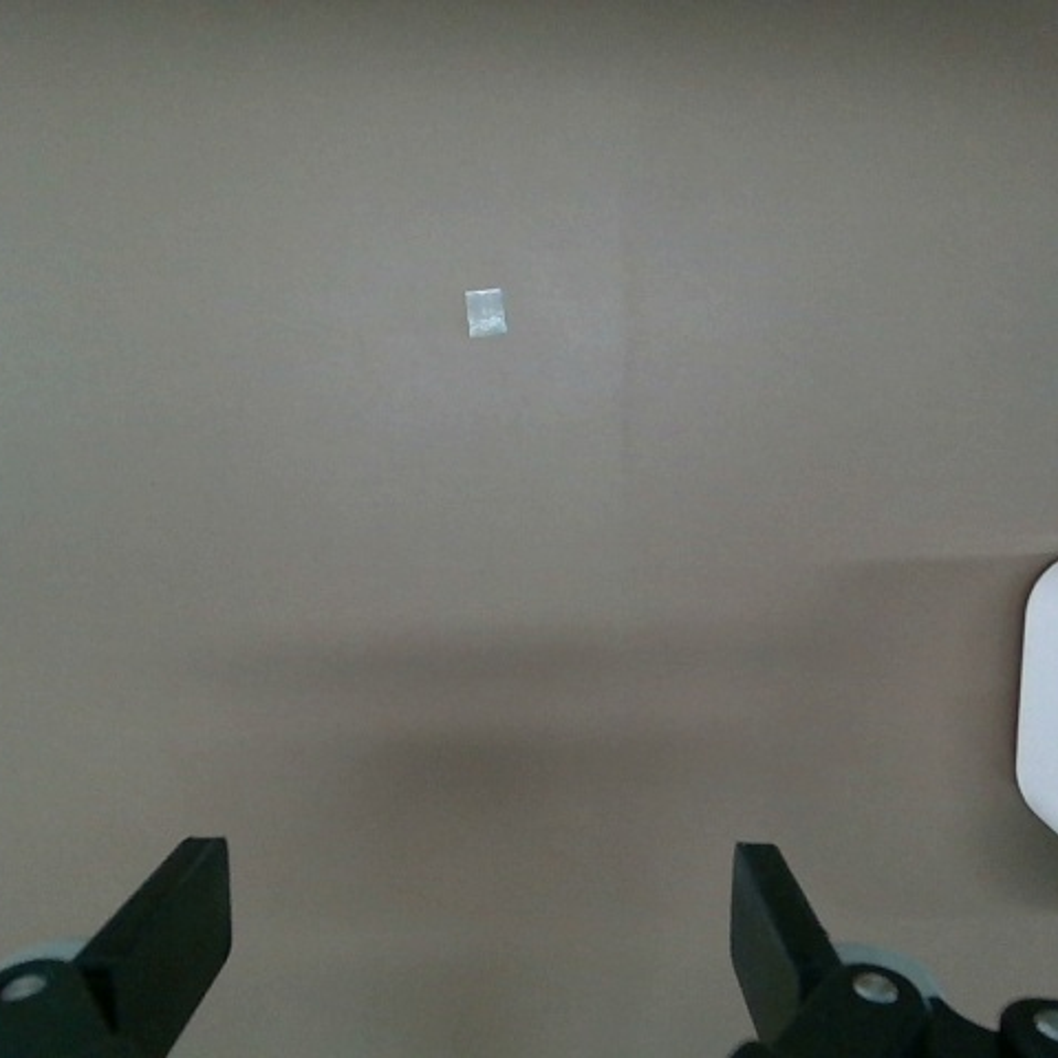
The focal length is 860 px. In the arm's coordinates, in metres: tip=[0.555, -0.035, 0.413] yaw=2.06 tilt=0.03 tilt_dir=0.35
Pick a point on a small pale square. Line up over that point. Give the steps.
Small pale square: at (483, 316)
Where the gripper would land: (526, 556)
Gap right in the picture ≈ -0.025 m
Gap up in the picture ≈ 0.159 m
Picture right, in the arm's axes = (cos(yaw), sin(yaw)) = (cos(2.06), sin(2.06)) = (-0.470, 0.883)
Picture up, in the arm's axes = (-sin(yaw), cos(yaw)) = (-0.883, -0.470)
Move = gap right × picture right + gap up × picture up = -0.025 × (-0.470, 0.883) + 0.159 × (-0.883, -0.470) = (-0.129, -0.097) m
Target = tip + move = (0.555, -0.035) + (-0.129, -0.097) = (0.426, -0.132) m
Distance to move = √((-0.129)² + (-0.097)²) = 0.161 m
Lined up to begin with (within 0.02 m)? 0.161 ≥ 0.02, so no
